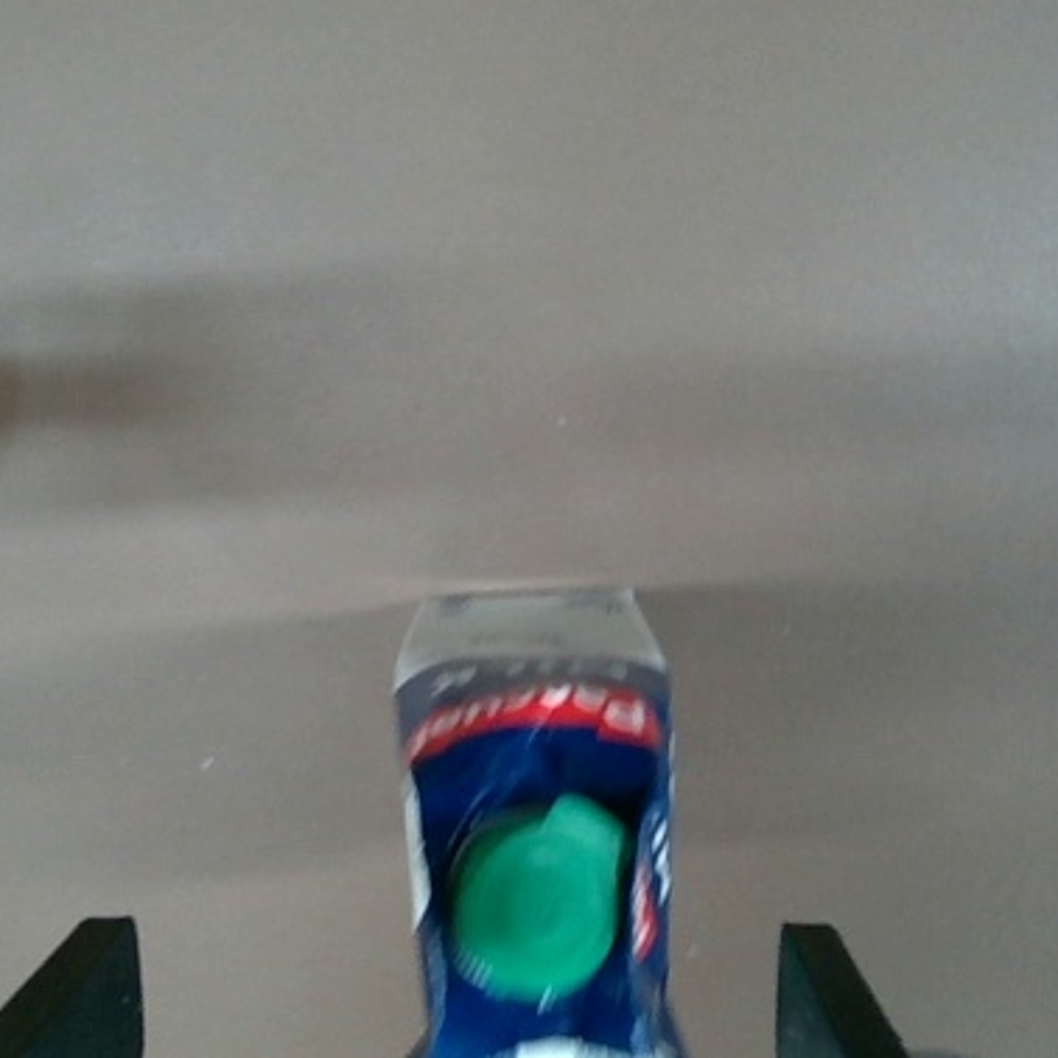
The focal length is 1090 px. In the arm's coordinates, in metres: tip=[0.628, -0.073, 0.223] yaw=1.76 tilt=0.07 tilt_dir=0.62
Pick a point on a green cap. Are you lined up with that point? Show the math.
Green cap: pixel (533, 888)
Going straight down, the gripper lands at: (464, 898)
Gap right in the picture ≈ 0.013 m
Gap up in the picture ≈ 0.002 m
Picture right, in the arm's axes = (cos(yaw), sin(yaw)) = (cos(1.76), sin(1.76)) = (-0.188, 0.982)
Picture up, in the arm's axes = (-sin(yaw), cos(yaw)) = (-0.982, -0.188)
Move = gap right × picture right + gap up × picture up = 0.013 × (-0.188, 0.982) + 0.002 × (-0.982, -0.188) = (-0.004, 0.012) m
Goal = tip + move = (0.628, -0.073) + (-0.004, 0.012) = (0.624, -0.061) m
Distance to move = √((-0.004)² + 0.012²) = 0.013 m
Lined up (within 0.02 m)? 0.013 < 0.02, so yes
